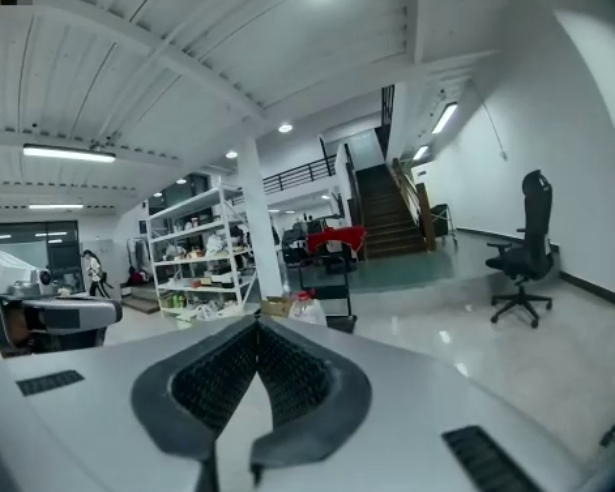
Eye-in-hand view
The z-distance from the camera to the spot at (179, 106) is 5 feet.
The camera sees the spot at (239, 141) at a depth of 8 feet.
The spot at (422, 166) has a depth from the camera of 17 feet.
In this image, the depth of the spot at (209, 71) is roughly 4 feet.
